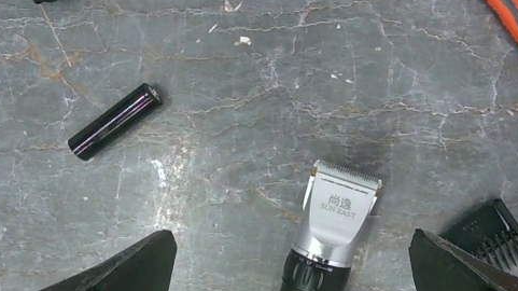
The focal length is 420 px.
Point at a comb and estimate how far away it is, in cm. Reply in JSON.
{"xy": [487, 232], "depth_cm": 27.4}
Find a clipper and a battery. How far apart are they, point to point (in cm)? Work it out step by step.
Clipper: at (340, 196), depth ≈ 25.7 cm
Battery: at (144, 99), depth ≈ 27.5 cm
Offset in the image plane ≈ 14.1 cm
Depth offset = 27.5 − 25.7 = 1.8 cm
Total distance = √(offset in the image plane² + depth offset²) = √(14.1² + 1.8²) = 14.2 cm
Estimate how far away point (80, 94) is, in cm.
29.0
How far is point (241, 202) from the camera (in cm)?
28.9
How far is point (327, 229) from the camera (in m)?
0.25
